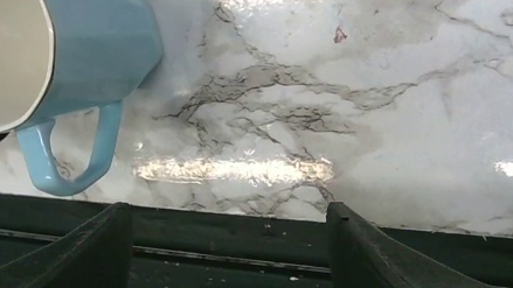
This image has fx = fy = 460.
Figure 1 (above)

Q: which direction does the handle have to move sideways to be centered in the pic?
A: Right.
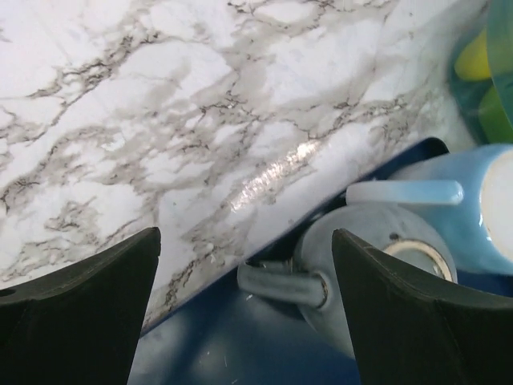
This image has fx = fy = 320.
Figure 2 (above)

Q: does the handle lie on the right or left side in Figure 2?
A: Right.
